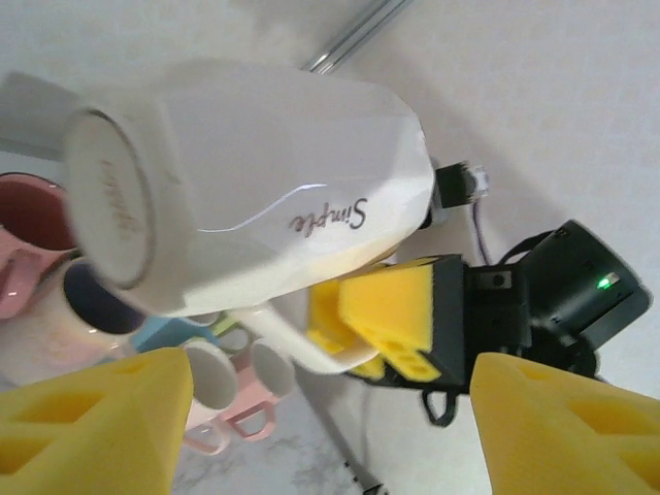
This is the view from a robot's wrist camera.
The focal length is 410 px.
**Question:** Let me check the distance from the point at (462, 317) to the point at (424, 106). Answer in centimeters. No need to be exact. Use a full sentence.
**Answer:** The segment joining the point at (462, 317) and the point at (424, 106) has a length of 61 centimeters.

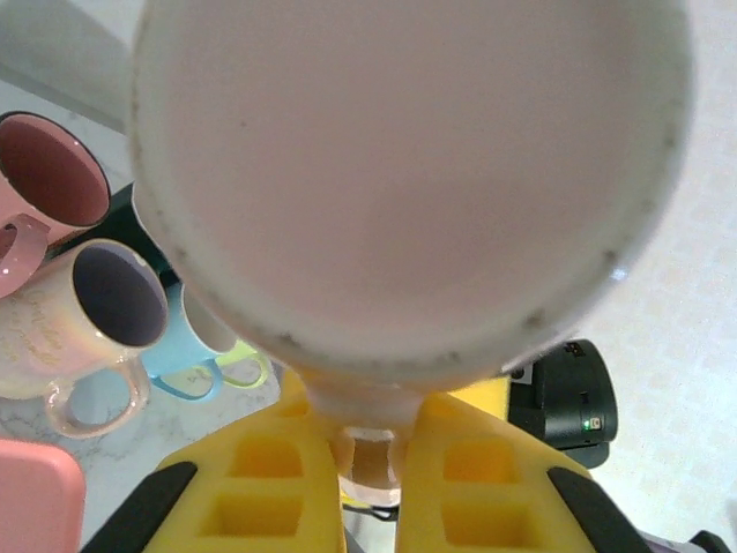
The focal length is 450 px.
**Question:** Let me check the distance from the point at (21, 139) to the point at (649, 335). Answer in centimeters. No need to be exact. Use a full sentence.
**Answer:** The segment joining the point at (21, 139) and the point at (649, 335) has a length of 74 centimeters.

